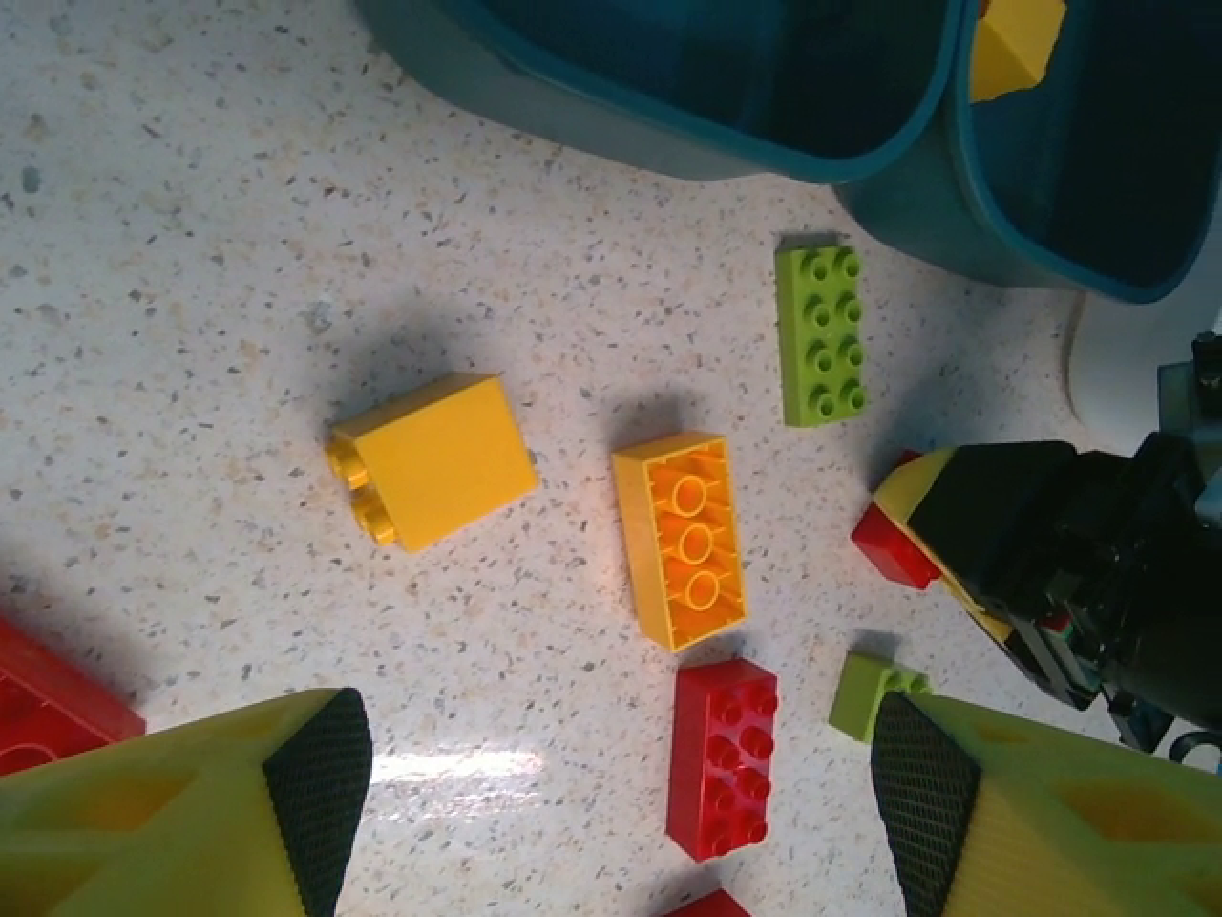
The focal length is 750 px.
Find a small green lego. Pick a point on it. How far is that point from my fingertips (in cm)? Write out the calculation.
Where the fingertips would meet: at (620, 730), depth ≈ 9.3 cm
Small green lego: at (867, 677), depth ≈ 30.0 cm
Ahead = object depth - fingertip depth = 30.0 - 9.3 = 20.7 cm
Right of the fingertips ≈ 10.3 cm
Down from the fingertips ≈ 5.5 cm
Total distance = sqrt(ahead^2 + right^2 + down^2) = sqrt(20.7^2 + 10.3^2 + 5.5^2) = 23.8 cm
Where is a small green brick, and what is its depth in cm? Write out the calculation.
Position in the image: (816, 277)
Edge pixels: (817, 249), (825, 423)
Apparent span = sqrt((825 - 817)^2 + (423 - 249)^2) = 174 px
Real span ≈ 6.1 cm
Depth = focal length * real span / apparent span = 750 * 6.1 / 174 = 26.3 cm
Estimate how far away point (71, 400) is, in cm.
16.7
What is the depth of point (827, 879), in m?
0.32
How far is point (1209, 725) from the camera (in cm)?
20.4
